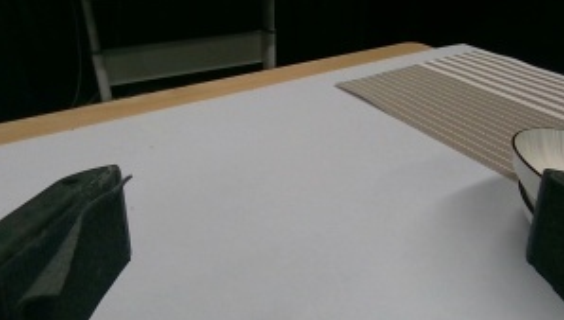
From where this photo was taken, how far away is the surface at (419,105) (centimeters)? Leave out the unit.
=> 46.2
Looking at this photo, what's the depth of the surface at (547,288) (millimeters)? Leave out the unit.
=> 241
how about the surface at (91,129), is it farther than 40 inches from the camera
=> no
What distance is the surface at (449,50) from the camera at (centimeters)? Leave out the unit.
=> 63.6
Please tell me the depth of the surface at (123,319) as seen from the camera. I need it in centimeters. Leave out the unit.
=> 21.7
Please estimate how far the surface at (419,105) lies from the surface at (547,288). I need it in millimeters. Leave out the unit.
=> 261
